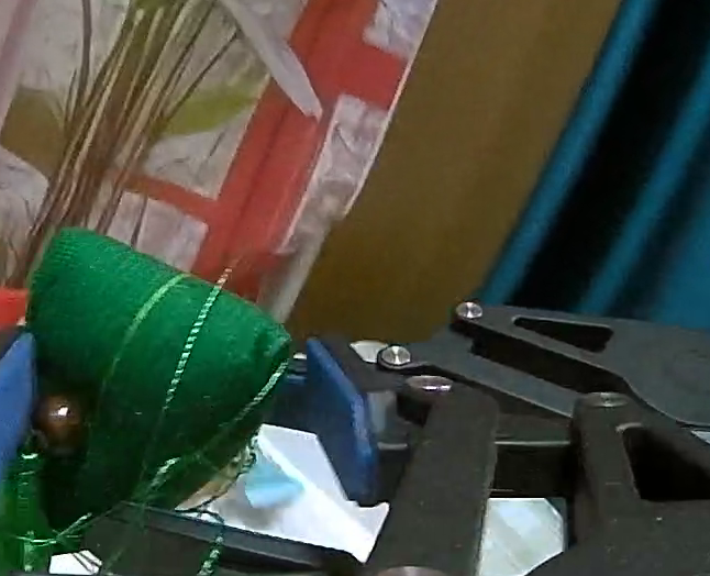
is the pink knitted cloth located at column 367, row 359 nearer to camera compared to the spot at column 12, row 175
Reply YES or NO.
Pink knitted cloth not found.
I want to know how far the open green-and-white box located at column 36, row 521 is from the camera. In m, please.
Not in view.
Give the pixel coordinates of a green fabric pouch.
column 157, row 344
